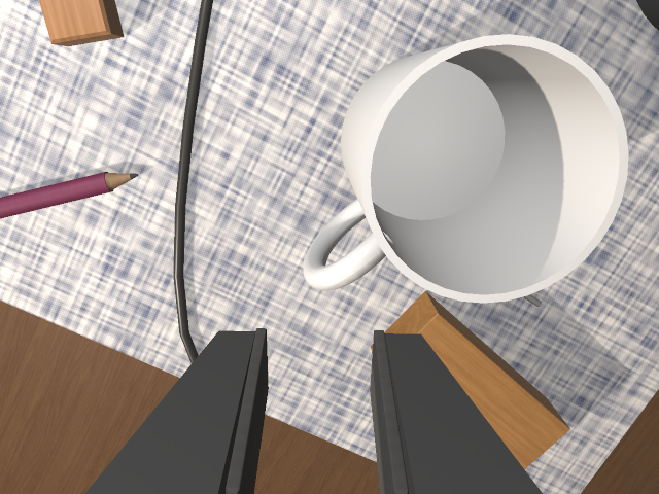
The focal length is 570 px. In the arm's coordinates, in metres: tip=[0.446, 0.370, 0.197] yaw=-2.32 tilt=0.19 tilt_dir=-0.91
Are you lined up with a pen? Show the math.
Pen: pixel (62, 192)
Where the gripper would land: (311, 174)
Gap right in the picture ≈ -0.124 m
Gap up in the picture ≈ -0.009 m
Picture right, in the arm's axes = (cos(yaw), sin(yaw)) = (cos(-2.32), sin(-2.32)) = (-0.681, -0.732)
Picture up, in the arm's axes = (-sin(yaw), cos(yaw)) = (0.732, -0.681)
Move = gap right × picture right + gap up × picture up = -0.124 × (-0.681, -0.732) + (-0.009) × (0.732, -0.681) = (0.078, 0.097) m
Goal = tip + move = (0.446, 0.370) + (0.078, 0.097) = (0.524, 0.467) m
Distance to move = √(0.078² + 0.097²) = 0.124 m
Lined up (within 0.02 m)? 0.124 ≥ 0.02, so no
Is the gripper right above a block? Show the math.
Block: pixel (486, 381)
Where the gripper would land: (311, 174)
Gap right in the picture ≈ 0.093 m
Gap up in the picture ≈ -0.102 m
Picture right, in the arm's axes = (cos(yaw), sin(yaw)) = (cos(-2.32), sin(-2.32)) = (-0.681, -0.732)
Picture up, in the arm's axes = (-sin(yaw), cos(yaw)) = (0.732, -0.681)
Move = gap right × picture right + gap up × picture up = 0.093 × (-0.681, -0.732) + (-0.102) × (0.732, -0.681) = (-0.138, 0.001) m
Goal = tip + move = (0.446, 0.370) + (-0.138, 0.001) = (0.308, 0.371) m
Distance to move = √((-0.138)² + 0.001²) = 0.138 m
Lined up (within 0.02 m)? 0.138 ≥ 0.02, so no
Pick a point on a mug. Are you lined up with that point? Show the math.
Mug: pixel (478, 170)
Where the gripper would land: (311, 174)
Gap right in the picture ≈ 0.087 m
Gap up in the picture ≈ 0.005 m
Picture right, in the arm's axes = (cos(yaw), sin(yaw)) = (cos(-2.32), sin(-2.32)) = (-0.681, -0.732)
Picture up, in the arm's axes = (-sin(yaw), cos(yaw)) = (0.732, -0.681)
Move = gap right × picture right + gap up × picture up = 0.087 × (-0.681, -0.732) + 0.005 × (0.732, -0.681) = (-0.056, -0.067) m
Goal = tip + move = (0.446, 0.370) + (-0.056, -0.067) = (0.390, 0.303) m
Distance to move = √((-0.056)² + (-0.067)²) = 0.087 m
Lined up (within 0.02 m)? 0.087 ≥ 0.02, so no
